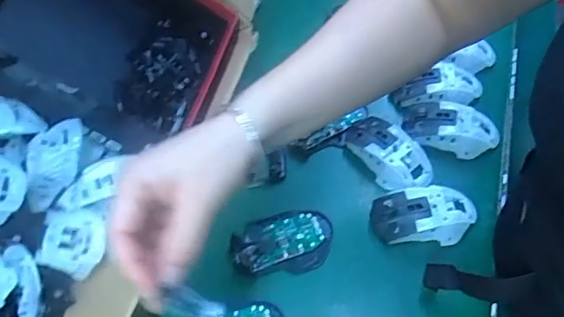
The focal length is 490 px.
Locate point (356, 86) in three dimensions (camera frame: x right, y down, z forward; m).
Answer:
(0.057, -0.055, 0.371)

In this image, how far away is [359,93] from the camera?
1.232ft

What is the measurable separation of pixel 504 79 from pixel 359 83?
15.11 inches

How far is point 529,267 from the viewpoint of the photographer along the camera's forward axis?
0.381 metres

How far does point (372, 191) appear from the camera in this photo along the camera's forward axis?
0.591 metres

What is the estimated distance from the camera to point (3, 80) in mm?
498

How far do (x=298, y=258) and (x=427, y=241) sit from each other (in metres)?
0.145

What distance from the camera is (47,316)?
1.548ft

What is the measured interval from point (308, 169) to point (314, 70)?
0.269 m

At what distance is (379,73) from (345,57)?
1.26 inches

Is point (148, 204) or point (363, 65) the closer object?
point (148, 204)

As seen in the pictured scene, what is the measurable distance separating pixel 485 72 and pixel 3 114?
0.587 metres

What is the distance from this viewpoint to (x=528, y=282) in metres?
0.372

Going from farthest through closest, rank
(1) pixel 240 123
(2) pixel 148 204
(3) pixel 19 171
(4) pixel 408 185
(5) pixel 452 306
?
(4) pixel 408 185 > (5) pixel 452 306 > (3) pixel 19 171 > (1) pixel 240 123 > (2) pixel 148 204

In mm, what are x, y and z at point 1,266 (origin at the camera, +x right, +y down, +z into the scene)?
(-285, 110, 494)

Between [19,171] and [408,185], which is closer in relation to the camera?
[19,171]

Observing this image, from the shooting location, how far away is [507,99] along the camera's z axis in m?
0.644

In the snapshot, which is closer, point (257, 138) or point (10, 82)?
point (257, 138)

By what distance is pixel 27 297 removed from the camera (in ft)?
1.543

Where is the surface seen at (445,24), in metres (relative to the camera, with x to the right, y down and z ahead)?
(0.121, -0.099, 0.359)

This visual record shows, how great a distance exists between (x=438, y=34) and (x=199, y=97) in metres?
0.262

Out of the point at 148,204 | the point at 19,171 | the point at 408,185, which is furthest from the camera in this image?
the point at 408,185

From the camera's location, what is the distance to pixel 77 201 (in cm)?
47.1
